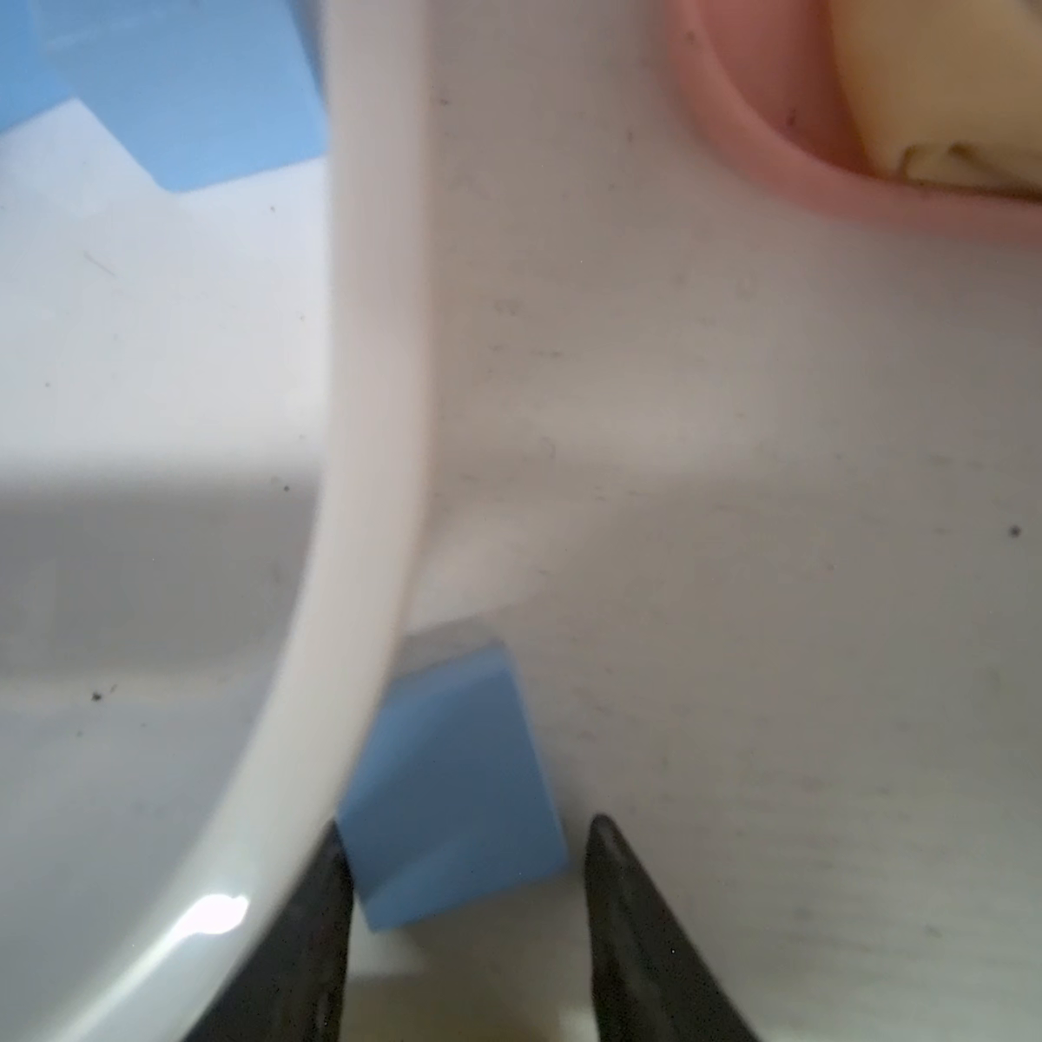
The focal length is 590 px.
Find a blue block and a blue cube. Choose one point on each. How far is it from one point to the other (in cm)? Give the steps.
Blue block: pixel (417, 870), depth ≈ 8.8 cm
Blue cube: pixel (191, 77), depth ≈ 7.8 cm
Offset in the image plane ≈ 10.8 cm
Depth offset = 8.8 - 7.8 = 1.0 cm
Distance = sqrt(offset in the image plane^2 + depth offset^2) = sqrt(10.8^2 + 1.0^2) = 10.8 cm
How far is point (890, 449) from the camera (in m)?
0.096
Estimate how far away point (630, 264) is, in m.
0.097
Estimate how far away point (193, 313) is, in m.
0.094
